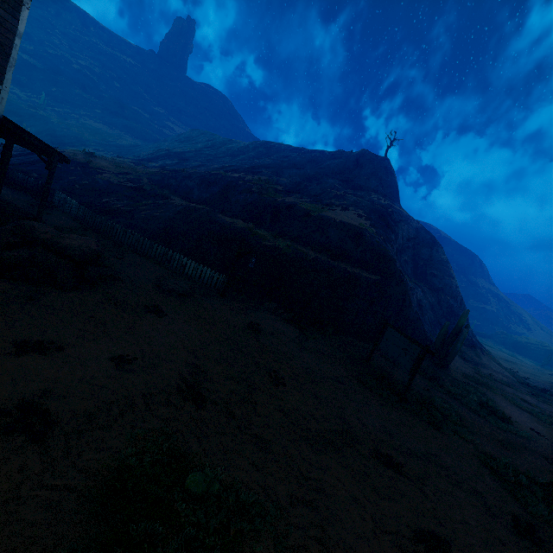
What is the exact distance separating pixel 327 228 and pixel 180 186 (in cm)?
1751

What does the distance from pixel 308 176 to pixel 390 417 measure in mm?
34920

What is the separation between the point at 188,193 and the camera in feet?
94.8

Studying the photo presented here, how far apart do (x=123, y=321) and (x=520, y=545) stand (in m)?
10.3

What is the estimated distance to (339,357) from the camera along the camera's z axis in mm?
12297

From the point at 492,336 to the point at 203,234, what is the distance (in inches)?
3545

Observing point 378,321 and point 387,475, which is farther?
point 378,321

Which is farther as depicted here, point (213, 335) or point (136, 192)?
point (136, 192)

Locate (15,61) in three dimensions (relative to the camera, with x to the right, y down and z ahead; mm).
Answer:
(-8493, -6977, 8984)

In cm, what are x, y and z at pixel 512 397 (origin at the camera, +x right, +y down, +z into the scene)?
(1485, 757, 1738)

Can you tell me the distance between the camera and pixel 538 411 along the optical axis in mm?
16609

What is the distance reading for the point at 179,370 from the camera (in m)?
6.62

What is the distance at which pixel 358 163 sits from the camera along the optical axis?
40.8m

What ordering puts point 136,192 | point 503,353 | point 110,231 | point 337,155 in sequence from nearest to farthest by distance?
point 110,231, point 136,192, point 337,155, point 503,353

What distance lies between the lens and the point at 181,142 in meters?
64.8

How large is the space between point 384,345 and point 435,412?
3218 mm

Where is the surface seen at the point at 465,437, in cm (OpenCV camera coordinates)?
(624, 533, 914)

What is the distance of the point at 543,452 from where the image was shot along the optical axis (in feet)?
35.5

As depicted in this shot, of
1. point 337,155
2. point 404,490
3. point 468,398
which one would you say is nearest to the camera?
point 404,490

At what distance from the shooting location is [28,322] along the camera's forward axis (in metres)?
6.11

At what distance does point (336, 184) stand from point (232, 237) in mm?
22286

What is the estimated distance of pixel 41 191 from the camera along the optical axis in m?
19.8

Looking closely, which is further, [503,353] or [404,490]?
[503,353]
